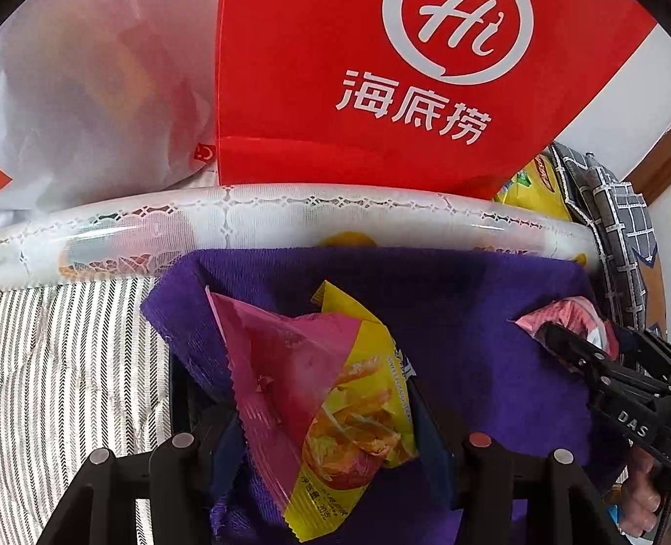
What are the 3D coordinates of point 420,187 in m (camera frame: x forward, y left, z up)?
(0.206, -0.061, 0.062)

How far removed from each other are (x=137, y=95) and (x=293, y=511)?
20.9 cm

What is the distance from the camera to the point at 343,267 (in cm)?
15.4

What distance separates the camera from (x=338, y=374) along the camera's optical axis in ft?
0.290

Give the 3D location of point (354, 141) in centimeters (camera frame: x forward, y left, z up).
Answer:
(17.1, -1.2, 8.0)

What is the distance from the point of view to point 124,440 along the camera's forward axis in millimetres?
107

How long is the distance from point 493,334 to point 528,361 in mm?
40

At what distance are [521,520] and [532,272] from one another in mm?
186

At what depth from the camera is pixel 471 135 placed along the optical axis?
16.7cm

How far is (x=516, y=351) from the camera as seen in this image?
0.187 meters

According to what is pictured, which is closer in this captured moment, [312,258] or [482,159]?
[312,258]

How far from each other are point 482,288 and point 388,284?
0.078 meters

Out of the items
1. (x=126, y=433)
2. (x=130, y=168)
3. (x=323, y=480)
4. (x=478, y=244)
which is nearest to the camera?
(x=323, y=480)

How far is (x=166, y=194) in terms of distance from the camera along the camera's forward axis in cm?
12.8

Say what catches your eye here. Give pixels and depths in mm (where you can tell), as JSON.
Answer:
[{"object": "purple cloth", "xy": [459, 317], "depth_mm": 186}, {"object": "white plastic bag", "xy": [82, 86]}]

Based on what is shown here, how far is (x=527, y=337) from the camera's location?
0.639ft

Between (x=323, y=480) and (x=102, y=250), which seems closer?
(x=323, y=480)

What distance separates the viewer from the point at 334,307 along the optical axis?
12.2 centimetres
